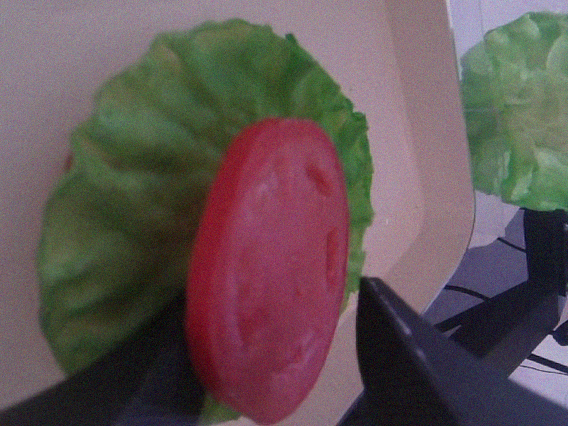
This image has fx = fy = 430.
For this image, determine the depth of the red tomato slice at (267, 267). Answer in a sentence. The distance from the camera to the red tomato slice at (267, 267) comes out to 0.092m.
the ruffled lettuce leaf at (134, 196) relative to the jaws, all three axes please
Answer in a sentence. Along the gripper's own axes, the ruffled lettuce leaf at (134, 196) is offset from the fingertips by 0.038m left, 0.031m up and 0.004m back.
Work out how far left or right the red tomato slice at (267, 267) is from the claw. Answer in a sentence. For the fingers to line up with the red tomato slice at (267, 267), the hand should shift 0.005m left.
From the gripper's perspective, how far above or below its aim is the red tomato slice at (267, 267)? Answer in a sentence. Looking through the wrist camera, the vertical separation between the gripper's forward line and the red tomato slice at (267, 267) is 0.022m up.
